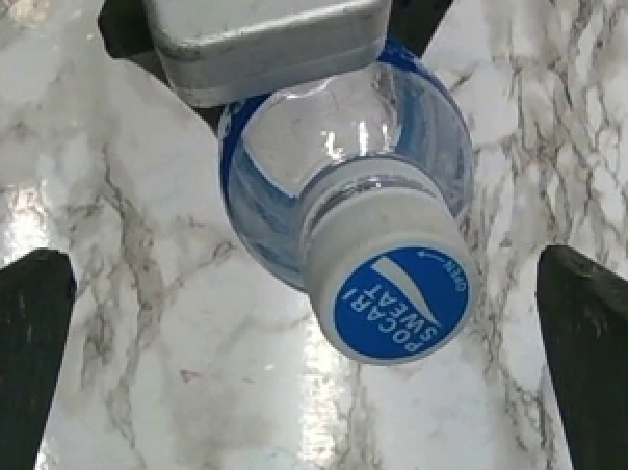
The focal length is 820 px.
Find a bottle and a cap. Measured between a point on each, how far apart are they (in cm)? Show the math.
Bottle: at (344, 169), depth ≈ 15.7 cm
Cap: at (391, 277), depth ≈ 13.8 cm
Difference in the image plane ≈ 2.0 cm
Depth difference = 15.7 − 13.8 = 1.9 cm
Total distance = √(difference in the image plane² + depth difference²) = √(2.0² + 1.9²) = 2.8 cm
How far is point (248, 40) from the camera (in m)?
0.134
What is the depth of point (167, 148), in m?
0.416
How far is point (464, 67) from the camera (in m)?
0.431
